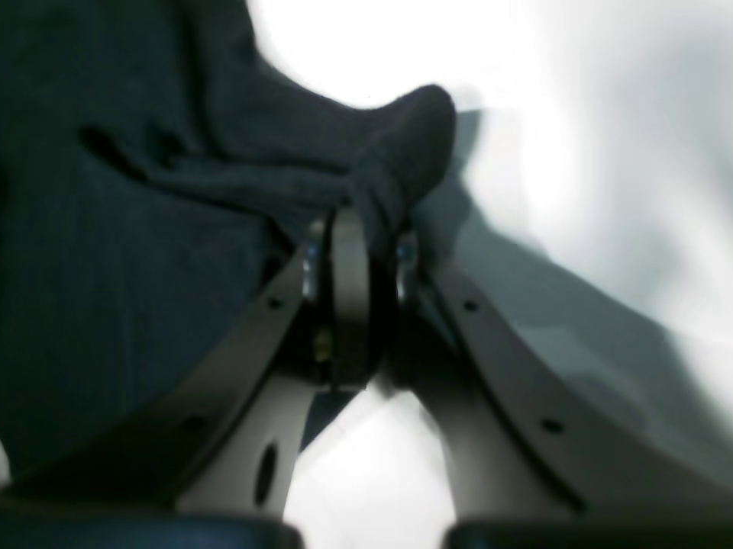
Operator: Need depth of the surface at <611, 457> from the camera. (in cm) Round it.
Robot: 5 cm
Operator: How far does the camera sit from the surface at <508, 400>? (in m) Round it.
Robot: 0.06 m
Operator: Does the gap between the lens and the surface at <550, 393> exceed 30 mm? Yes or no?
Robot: yes
